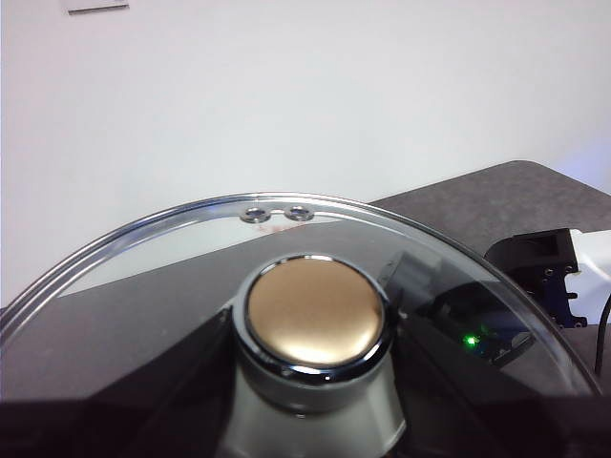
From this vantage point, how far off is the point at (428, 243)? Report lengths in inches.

~8.7 inches

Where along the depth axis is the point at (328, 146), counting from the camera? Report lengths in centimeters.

~91.9 centimeters

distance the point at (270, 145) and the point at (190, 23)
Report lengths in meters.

~0.259 meters

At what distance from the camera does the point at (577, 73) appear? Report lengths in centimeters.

~111.2 centimeters

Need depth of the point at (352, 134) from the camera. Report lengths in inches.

~36.6 inches

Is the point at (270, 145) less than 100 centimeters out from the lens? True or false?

true

